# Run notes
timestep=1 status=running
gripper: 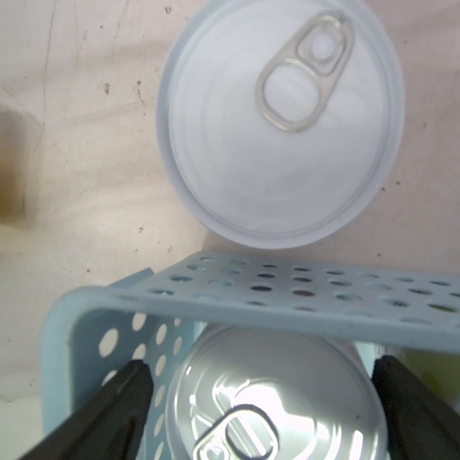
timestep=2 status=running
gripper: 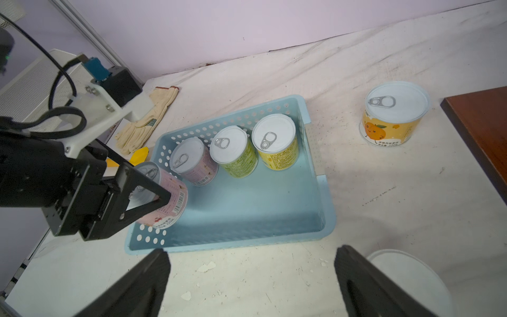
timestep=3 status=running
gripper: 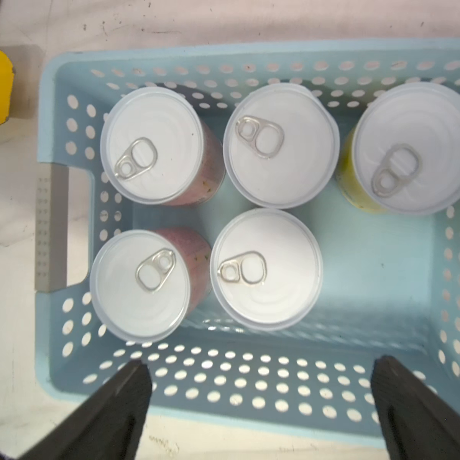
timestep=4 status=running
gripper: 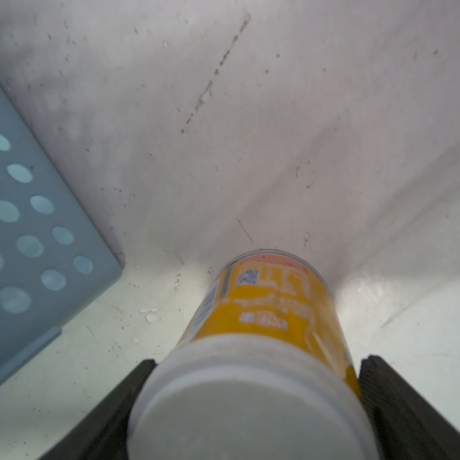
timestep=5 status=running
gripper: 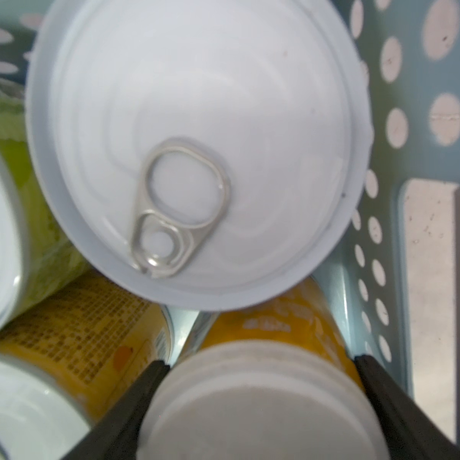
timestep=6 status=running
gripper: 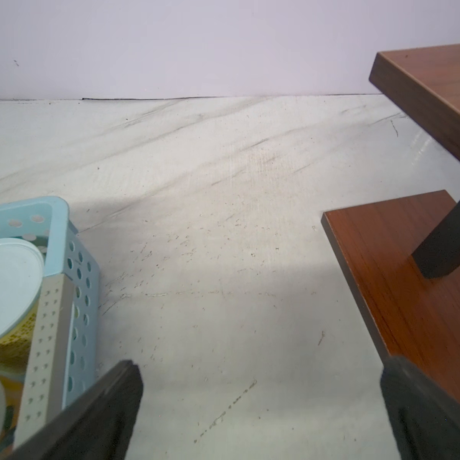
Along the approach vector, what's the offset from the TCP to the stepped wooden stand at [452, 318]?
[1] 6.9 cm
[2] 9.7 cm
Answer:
[2] 9.7 cm
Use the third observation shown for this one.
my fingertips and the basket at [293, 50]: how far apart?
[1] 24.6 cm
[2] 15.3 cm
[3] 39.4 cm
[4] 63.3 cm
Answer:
[2] 15.3 cm
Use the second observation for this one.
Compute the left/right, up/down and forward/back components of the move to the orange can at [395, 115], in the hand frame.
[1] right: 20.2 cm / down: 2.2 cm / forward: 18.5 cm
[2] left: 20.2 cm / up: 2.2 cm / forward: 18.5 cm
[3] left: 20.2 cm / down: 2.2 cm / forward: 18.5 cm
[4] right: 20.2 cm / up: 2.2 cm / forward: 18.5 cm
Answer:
[4] right: 20.2 cm / up: 2.2 cm / forward: 18.5 cm
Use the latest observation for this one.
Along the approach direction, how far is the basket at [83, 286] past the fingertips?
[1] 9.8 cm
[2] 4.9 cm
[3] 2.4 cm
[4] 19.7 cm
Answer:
[1] 9.8 cm
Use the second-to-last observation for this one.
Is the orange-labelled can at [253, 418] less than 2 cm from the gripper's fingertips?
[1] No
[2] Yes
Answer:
[1] No
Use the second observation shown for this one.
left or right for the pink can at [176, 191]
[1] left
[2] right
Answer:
[1] left
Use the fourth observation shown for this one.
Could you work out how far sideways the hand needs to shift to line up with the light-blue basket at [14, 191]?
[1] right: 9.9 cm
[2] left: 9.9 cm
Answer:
[2] left: 9.9 cm
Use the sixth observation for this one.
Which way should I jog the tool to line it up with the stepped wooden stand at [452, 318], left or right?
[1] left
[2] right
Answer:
[2] right
